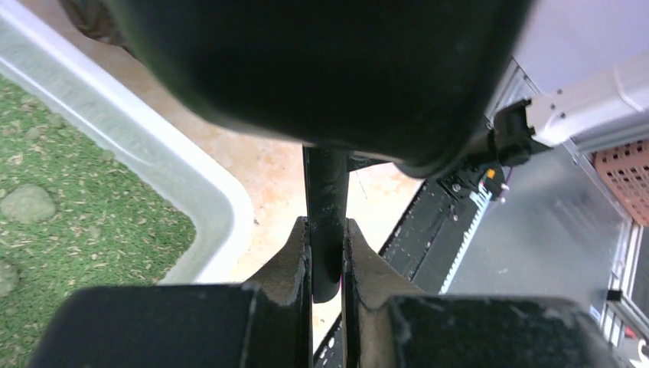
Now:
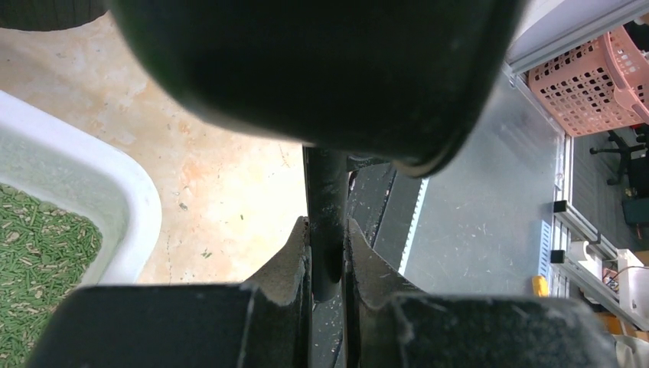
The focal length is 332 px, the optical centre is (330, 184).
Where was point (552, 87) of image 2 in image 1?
[621, 172]
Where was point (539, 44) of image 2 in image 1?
[610, 128]
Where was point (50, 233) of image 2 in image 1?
[164, 223]
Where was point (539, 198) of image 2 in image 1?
[590, 282]
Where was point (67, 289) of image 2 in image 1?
[166, 267]
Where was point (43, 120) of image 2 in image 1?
[195, 151]
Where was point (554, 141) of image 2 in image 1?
[617, 226]
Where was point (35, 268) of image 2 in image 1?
[150, 247]
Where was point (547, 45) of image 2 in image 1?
[618, 130]
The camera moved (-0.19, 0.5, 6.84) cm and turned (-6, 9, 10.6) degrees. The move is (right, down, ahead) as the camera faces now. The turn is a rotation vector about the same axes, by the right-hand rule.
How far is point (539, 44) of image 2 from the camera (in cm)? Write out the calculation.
In image 1: (610, 128)
Lens distortion: small
With the camera's turn undone = (610, 128) rotated by (6, -9, -10.6) degrees = (521, 57)
Parallax in x = 521 - 539 = -18 px
Pixels from centre = 521 - 330 = 191 px
Depth = (focal length × move right - pixels from centre × move ahead) / parallax = (332 × (-0.19) - 191 × 6.84) / (-18) = (-63.08 - 1306.44) / (-18) = -1369.52 / (-18) = 76.1 cm
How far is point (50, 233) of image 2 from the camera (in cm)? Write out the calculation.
In image 1: (164, 223)
Lens distortion: small
With the camera's turn undone = (164, 223) rotated by (6, -9, -10.6) degrees = (104, 228)
Parallax in x = 104 - 50 = 54 px
Pixels from centre = 104 - 330 = -226 px
Depth = (focal length × move right - pixels from centre × move ahead) / parallax = (332 × (-0.19) - (-226) × 6.84) / 54 = (-63.08 - (-1545.84)) / 54 = 1482.76 / 54 = 27.5 cm
